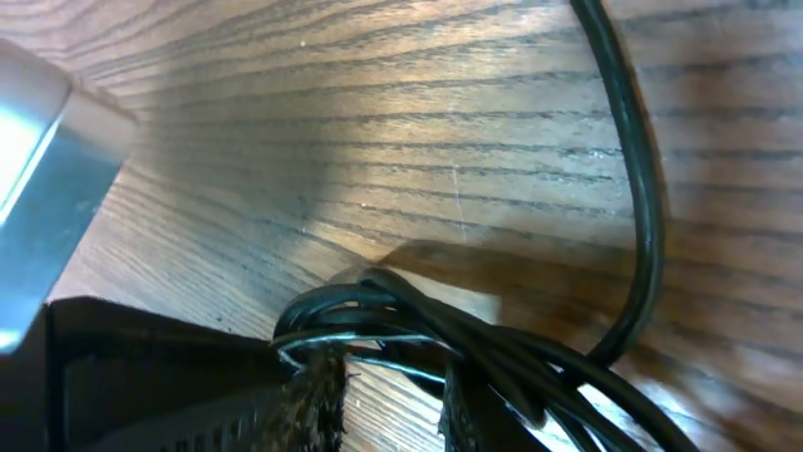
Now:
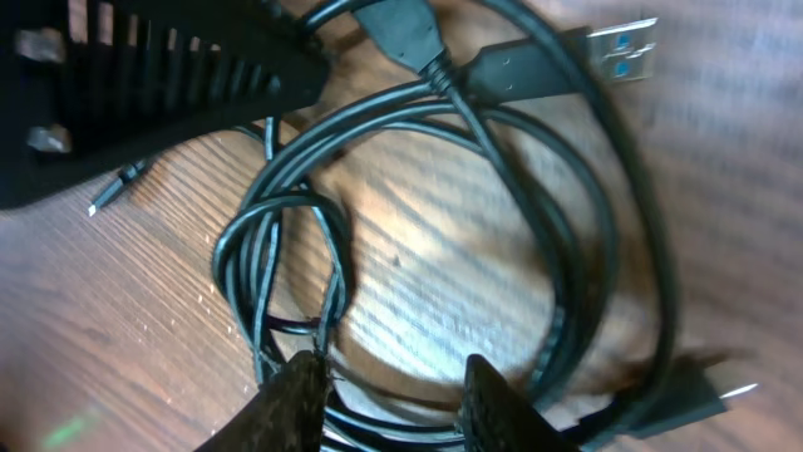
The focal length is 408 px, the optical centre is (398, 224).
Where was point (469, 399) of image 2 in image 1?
on the gripper
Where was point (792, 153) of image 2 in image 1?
out of view
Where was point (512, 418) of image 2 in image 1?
on the gripper
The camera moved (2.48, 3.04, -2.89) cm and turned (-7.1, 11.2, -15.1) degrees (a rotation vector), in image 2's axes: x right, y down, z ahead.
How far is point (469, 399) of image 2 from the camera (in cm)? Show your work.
Same point in image 1: it moves with the camera, so can't triangulate
Estimated depth: about 8.8 cm
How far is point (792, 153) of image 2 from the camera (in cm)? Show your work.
Same point in image 1: out of view, so can't triangulate
Estimated depth: about 8.7 cm
